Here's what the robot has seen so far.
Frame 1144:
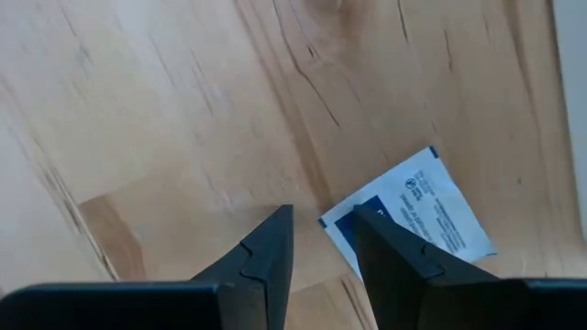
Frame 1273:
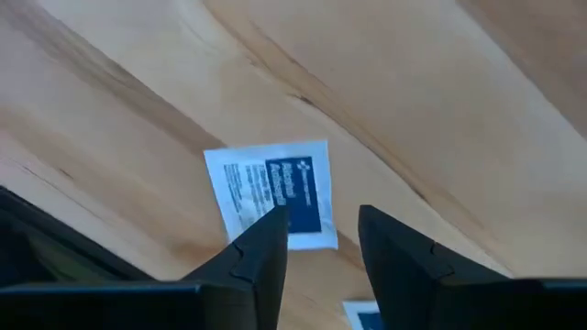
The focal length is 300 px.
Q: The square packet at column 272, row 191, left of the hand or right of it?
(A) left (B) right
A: A
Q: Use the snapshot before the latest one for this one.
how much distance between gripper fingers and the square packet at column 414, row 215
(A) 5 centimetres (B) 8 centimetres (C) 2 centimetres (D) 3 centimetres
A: D
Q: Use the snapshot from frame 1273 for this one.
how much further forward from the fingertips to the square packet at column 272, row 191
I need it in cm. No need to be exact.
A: 2 centimetres
